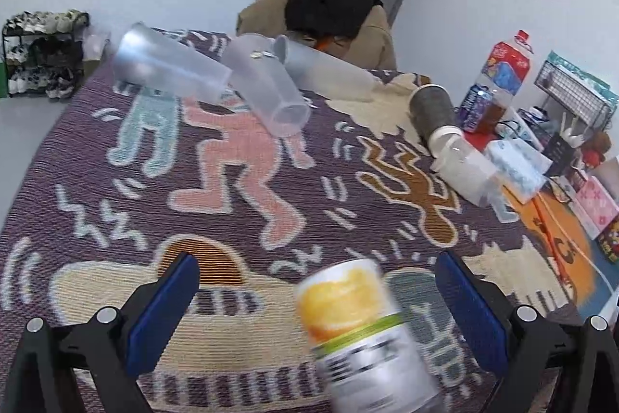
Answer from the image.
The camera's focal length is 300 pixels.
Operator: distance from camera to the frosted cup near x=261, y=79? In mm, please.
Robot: 353 mm
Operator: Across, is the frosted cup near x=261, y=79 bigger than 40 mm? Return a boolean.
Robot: true
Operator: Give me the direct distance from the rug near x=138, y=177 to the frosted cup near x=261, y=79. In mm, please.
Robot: 191 mm
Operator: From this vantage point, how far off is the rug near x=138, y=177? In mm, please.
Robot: 242 mm
